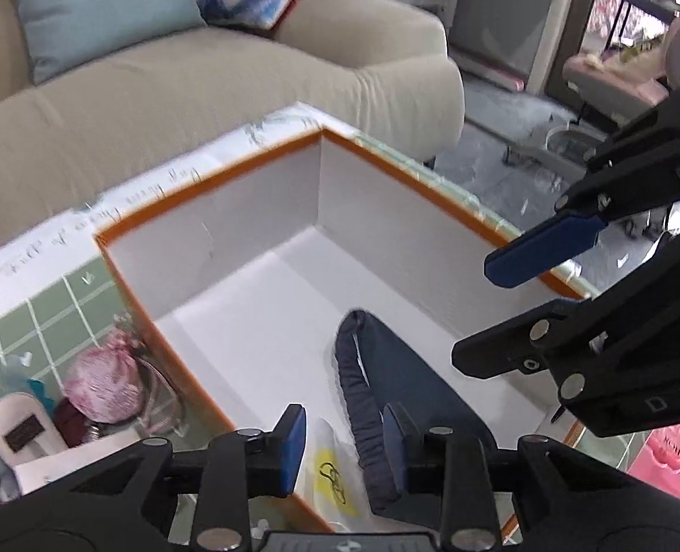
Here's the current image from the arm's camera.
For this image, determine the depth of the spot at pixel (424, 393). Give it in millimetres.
311 millimetres.
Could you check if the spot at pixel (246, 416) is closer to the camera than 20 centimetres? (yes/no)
No.
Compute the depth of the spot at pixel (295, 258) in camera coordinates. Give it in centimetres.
39.9 centimetres.
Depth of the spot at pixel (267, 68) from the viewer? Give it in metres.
0.724 metres.
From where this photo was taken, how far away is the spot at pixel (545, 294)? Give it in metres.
0.266 metres.
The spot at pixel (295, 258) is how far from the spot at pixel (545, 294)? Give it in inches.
8.8 inches.
